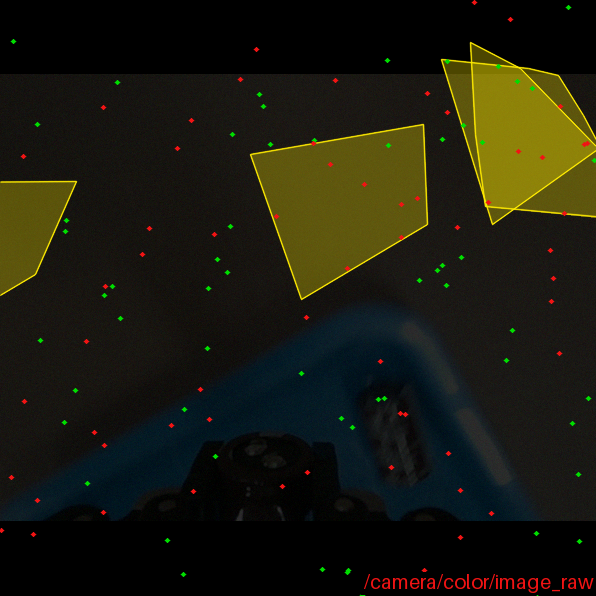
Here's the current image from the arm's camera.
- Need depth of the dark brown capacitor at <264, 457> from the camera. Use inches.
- 5.3 in
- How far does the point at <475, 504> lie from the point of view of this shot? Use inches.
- 10.2 in
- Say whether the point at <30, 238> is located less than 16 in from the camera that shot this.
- Yes
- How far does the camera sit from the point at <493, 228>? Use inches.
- 9.2 in
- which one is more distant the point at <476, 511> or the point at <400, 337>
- The point at <476, 511>
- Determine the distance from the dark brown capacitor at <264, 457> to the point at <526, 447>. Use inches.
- 7.4 in
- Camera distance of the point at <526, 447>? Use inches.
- 10.2 in
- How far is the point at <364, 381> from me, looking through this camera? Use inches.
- 9.7 in
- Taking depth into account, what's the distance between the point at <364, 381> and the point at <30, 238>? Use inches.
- 7.4 in
